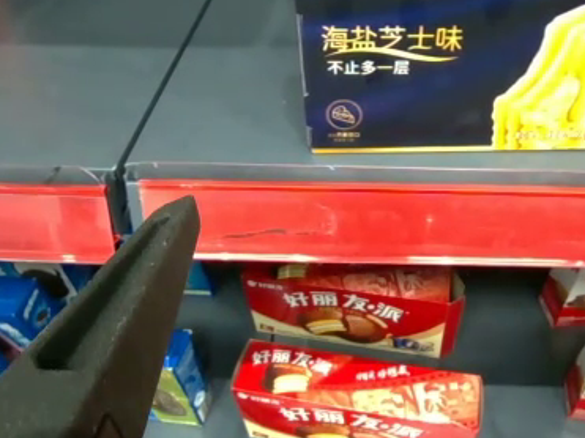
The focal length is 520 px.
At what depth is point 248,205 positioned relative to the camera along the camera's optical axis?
0.870ft

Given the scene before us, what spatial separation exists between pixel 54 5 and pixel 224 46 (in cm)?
15.4

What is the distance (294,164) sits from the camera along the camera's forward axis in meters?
0.261

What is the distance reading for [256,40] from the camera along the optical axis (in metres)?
0.357

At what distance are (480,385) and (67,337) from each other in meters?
0.473

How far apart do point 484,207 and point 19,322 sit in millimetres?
539

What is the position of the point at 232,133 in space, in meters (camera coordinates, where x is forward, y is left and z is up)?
(0.286, 0.031, 0.046)

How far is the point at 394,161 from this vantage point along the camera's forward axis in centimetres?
25.2

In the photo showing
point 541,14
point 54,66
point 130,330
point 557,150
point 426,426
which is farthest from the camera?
point 426,426

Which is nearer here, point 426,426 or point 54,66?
point 54,66

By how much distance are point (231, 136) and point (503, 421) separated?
19.04 inches

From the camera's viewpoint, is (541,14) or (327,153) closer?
(541,14)

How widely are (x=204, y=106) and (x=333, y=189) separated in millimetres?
101

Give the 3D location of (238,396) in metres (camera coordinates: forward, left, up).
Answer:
(0.525, 0.052, -0.178)

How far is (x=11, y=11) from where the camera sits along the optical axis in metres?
0.416

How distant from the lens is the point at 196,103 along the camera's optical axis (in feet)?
1.018

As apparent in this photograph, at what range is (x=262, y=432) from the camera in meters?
0.568

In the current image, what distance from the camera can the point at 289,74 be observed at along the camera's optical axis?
323 mm

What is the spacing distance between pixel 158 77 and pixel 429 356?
1.537 feet

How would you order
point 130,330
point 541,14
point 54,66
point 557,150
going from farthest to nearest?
point 54,66, point 557,150, point 541,14, point 130,330

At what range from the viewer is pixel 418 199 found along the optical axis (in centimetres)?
24.8

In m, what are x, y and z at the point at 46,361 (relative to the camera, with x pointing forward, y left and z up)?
(0.082, 0.036, -0.021)
